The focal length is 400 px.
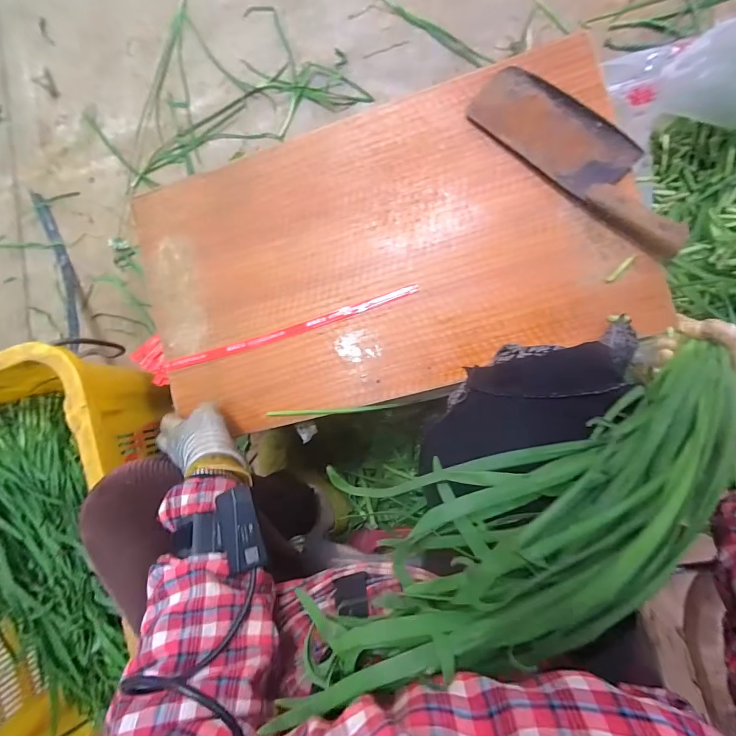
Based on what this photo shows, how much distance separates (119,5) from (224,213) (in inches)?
33.71

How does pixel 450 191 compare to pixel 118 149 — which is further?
pixel 118 149

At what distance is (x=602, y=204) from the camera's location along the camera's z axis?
43.9 cm

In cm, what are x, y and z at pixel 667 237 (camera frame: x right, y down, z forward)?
(30.8, -13.4, 41.1)

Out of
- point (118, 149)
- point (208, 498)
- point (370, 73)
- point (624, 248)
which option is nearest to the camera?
point (208, 498)

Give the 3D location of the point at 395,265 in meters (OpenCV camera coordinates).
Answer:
(0.034, -0.125, 0.491)

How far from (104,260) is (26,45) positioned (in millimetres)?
557

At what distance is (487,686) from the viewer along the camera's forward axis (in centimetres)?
21.9

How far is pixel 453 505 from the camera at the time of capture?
28.3 cm

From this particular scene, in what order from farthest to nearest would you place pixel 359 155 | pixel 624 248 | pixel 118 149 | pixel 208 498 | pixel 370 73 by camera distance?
1. pixel 118 149
2. pixel 370 73
3. pixel 359 155
4. pixel 624 248
5. pixel 208 498

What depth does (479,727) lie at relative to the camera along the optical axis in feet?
0.669

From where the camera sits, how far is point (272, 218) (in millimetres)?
515

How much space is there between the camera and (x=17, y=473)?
64.5 cm

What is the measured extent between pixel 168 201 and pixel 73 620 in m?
0.674

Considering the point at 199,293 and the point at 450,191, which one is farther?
the point at 199,293

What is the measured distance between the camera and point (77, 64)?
95.1 centimetres

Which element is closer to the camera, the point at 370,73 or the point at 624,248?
the point at 624,248

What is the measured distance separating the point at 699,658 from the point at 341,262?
0.553m

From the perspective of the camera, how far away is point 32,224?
946 mm

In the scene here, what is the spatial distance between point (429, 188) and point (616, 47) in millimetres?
600

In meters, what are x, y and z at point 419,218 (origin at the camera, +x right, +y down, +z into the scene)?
(0.062, -0.181, 0.485)

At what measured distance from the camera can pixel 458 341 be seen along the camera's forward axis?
0.475m

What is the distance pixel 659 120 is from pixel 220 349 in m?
0.768
